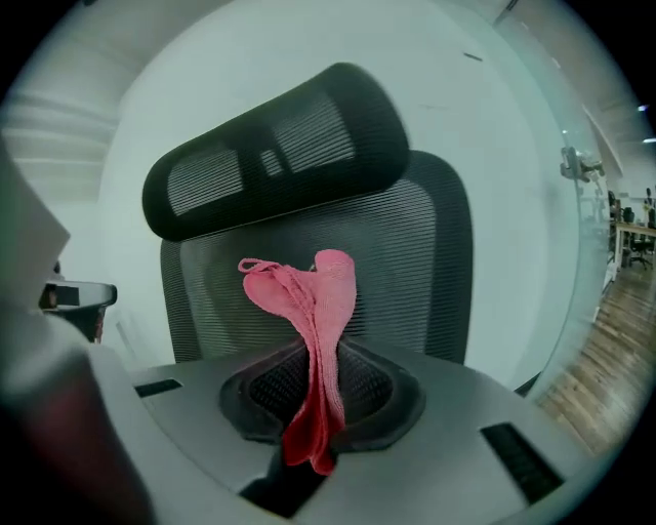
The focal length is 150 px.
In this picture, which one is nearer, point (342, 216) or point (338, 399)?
point (338, 399)

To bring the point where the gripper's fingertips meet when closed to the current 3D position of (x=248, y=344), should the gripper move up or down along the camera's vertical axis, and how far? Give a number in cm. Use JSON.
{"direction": "down", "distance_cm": 7.1}

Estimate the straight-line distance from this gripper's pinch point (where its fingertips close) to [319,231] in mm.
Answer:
117

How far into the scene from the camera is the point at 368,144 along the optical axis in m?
0.109

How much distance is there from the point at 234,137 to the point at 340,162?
160 millimetres

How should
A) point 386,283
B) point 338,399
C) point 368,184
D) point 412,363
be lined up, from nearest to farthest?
point 412,363
point 338,399
point 368,184
point 386,283

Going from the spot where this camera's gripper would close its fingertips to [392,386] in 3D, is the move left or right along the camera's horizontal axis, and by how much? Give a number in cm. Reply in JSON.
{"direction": "right", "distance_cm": 3.3}

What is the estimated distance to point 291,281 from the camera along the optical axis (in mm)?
102

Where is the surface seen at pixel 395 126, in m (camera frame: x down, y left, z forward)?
(-0.100, -0.050, 0.090)

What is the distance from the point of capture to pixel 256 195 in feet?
0.558

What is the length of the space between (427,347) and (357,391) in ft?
0.433

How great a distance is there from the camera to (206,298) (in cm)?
22.0

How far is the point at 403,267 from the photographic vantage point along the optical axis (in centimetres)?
16.8

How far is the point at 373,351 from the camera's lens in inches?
3.07

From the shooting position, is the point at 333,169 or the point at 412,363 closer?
the point at 412,363

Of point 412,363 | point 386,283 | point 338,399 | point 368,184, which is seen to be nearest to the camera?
point 412,363

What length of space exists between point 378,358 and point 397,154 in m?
0.145

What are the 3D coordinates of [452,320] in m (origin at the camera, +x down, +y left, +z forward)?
(0.071, -0.144, 0.144)

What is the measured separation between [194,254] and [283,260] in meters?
0.195

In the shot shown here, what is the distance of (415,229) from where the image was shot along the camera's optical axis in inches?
6.59

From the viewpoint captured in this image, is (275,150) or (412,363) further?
(275,150)

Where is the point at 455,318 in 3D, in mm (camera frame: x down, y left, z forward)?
(68, -147, 143)

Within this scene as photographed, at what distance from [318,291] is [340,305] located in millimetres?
17

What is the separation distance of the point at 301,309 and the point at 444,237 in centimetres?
17.2

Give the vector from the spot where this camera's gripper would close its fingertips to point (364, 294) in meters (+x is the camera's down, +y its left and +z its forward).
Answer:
(-0.012, -0.049, 0.068)

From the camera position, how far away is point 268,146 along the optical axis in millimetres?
149

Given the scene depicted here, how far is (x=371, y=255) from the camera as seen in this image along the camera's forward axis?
0.572 feet
